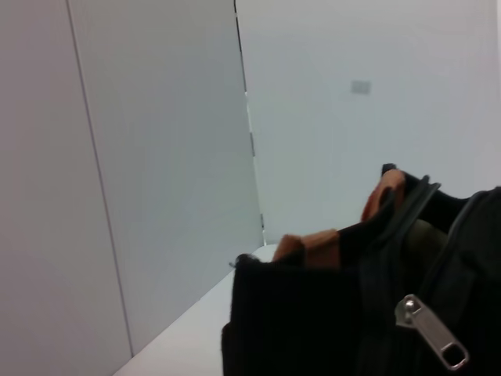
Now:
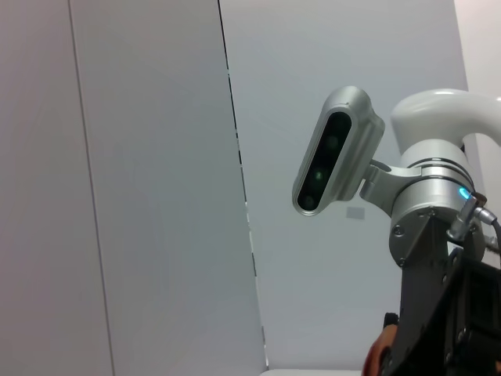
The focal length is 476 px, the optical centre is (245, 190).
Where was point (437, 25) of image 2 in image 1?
out of view
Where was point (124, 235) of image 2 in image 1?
[109, 99]
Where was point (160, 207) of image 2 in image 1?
[147, 73]
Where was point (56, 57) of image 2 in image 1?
out of view
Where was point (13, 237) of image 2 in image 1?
out of view
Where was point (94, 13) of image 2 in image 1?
out of view
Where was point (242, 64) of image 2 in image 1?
out of view
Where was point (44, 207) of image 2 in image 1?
[17, 59]
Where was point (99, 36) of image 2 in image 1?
out of view
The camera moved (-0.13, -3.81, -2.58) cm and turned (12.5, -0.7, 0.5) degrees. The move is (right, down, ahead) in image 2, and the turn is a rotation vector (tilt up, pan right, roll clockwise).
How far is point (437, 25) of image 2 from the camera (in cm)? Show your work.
Same point in image 1: out of view, so can't triangulate
Depth ≈ 78.9 cm
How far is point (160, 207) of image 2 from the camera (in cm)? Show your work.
Same point in image 1: (147, 73)
Lens distortion: small
Without the rotation = (147, 73) rotated by (-12.5, 0.7, -0.5) degrees = (155, 180)
Shift in y = 180 − 207 = -27 px
Pixels from centre = 180 − 190 = -10 px
Depth = (focal length × move down − pixels from centre × move ahead) / shift = (476 × (-3.81) − (-10) × (-2.58)) / (-27) = (-1813.56 − 25.8) / (-27) = -1839.36 / (-27) = 68.1 cm
